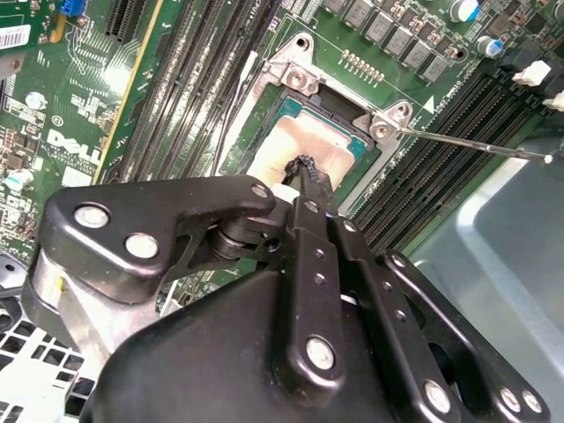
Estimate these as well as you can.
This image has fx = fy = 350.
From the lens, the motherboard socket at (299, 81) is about 6.0 inches away.
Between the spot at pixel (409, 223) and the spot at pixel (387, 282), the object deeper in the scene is the spot at pixel (409, 223).
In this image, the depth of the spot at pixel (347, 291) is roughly 4.1 inches.
